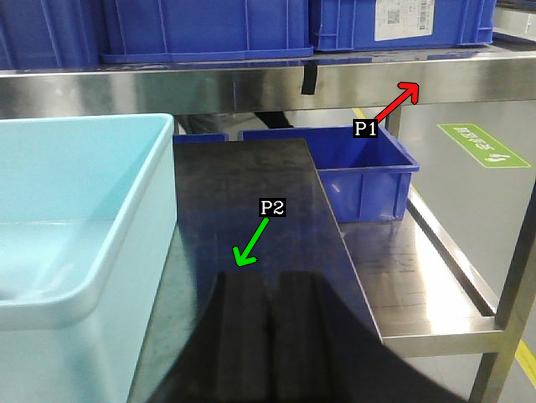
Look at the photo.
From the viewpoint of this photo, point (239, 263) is 343 mm away.
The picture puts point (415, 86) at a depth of 556 mm.
